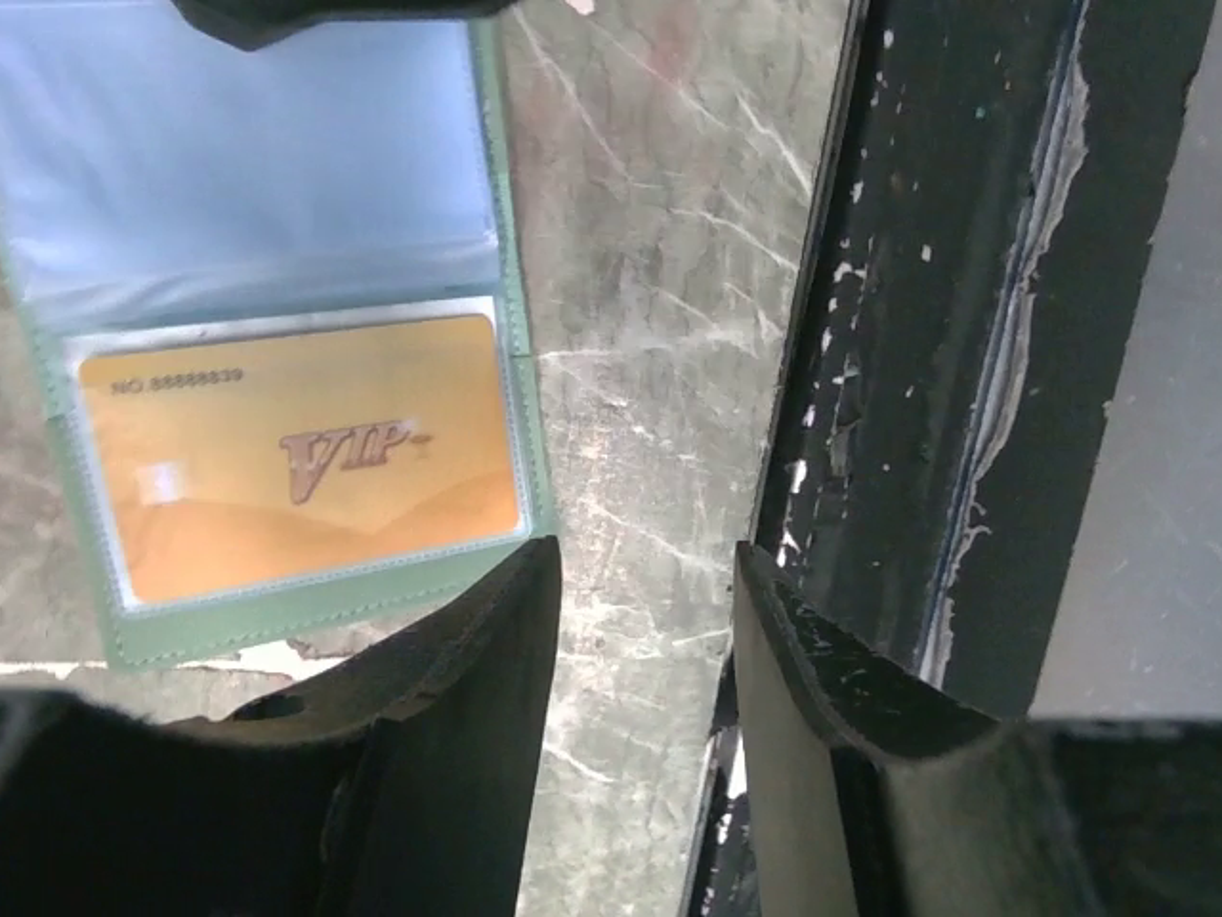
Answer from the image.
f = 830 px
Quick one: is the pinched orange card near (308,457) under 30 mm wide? No
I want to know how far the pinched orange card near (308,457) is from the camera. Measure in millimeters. It's roughly 187 mm from the lens.
